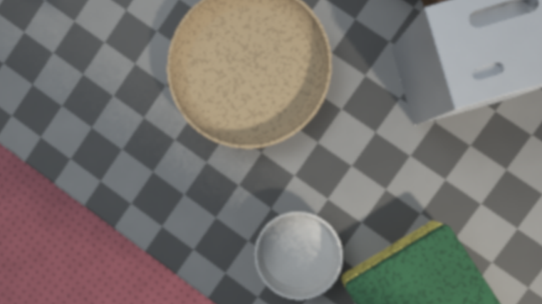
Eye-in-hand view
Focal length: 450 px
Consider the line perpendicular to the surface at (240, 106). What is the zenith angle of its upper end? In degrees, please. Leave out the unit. 0
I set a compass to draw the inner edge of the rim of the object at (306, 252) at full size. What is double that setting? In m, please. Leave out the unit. 0.053
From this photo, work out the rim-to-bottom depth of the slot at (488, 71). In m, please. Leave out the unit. 0.004
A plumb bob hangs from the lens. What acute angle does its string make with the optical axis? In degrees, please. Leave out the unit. 4
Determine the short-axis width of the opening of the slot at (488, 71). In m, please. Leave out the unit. 0.006
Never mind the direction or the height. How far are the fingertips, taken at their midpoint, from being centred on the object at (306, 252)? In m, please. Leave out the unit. 0.020
